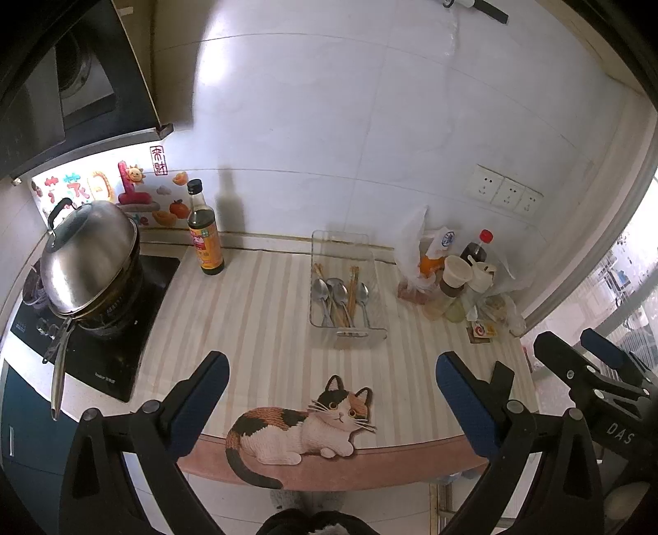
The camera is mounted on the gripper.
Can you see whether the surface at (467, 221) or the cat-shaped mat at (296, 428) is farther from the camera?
surface at (467, 221)
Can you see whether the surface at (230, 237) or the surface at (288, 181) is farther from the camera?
surface at (230, 237)
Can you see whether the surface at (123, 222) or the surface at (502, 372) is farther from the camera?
surface at (502, 372)
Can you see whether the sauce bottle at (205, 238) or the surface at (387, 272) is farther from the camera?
surface at (387, 272)
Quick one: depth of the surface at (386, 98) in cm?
36.3
